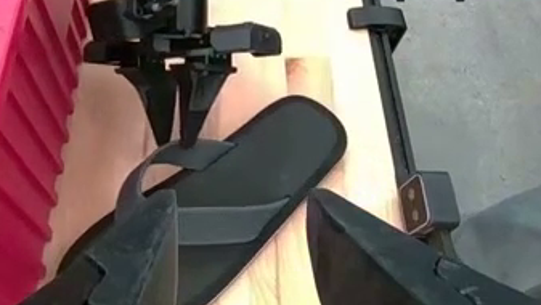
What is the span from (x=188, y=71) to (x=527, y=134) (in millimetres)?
1389

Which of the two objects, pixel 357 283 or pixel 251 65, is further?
pixel 251 65

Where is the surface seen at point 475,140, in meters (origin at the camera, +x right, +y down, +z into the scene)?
(0.560, -0.037, 1.532)

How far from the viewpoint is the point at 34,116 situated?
1.214ft

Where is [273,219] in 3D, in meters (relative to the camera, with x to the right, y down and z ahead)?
(0.001, 0.056, 0.450)

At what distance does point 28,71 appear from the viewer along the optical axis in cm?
34.6

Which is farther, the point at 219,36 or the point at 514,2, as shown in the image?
the point at 514,2

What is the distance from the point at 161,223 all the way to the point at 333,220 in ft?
0.096

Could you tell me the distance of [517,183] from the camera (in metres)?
1.488

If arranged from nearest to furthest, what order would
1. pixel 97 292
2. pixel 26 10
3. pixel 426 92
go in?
pixel 97 292, pixel 26 10, pixel 426 92

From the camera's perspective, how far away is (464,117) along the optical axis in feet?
5.116

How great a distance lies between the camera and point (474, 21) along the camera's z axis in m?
1.718

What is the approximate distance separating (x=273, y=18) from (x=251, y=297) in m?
0.298

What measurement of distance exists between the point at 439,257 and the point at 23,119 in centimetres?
33.9

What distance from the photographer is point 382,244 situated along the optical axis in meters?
0.082

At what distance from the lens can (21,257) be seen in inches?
14.46

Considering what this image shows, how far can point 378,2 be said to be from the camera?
592mm

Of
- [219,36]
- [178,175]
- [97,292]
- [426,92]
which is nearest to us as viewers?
[97,292]

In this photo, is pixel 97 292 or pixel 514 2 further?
pixel 514 2

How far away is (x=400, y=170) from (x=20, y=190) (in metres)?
0.333

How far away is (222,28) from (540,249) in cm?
94.7

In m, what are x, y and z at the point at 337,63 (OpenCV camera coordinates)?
(0.068, -0.093, 0.551)

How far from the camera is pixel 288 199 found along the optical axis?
1.491 feet
